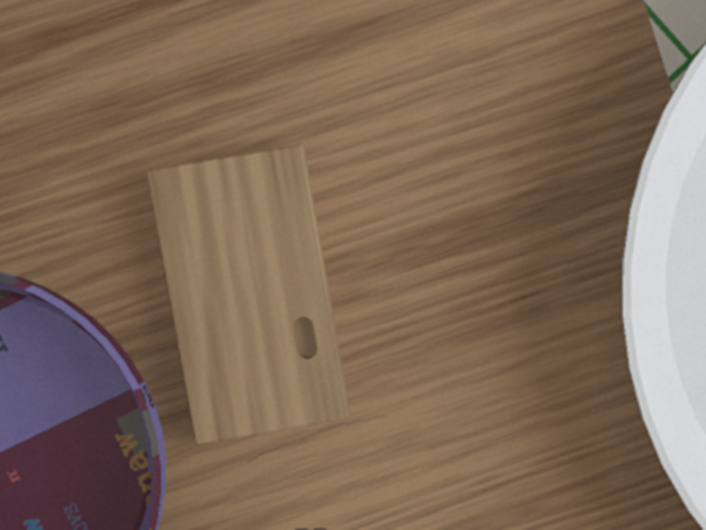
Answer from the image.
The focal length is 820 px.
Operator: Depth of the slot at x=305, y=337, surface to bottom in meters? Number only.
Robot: 0.004
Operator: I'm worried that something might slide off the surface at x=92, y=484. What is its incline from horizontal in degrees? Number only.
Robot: 0
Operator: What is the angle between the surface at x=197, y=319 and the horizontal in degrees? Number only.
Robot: 0
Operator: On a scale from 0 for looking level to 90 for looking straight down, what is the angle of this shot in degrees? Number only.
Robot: 87
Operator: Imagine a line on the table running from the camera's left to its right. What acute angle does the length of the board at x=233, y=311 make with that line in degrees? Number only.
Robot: 80
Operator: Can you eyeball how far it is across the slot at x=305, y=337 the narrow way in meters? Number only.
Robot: 0.007
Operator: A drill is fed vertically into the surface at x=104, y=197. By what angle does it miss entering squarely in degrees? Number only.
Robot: 0
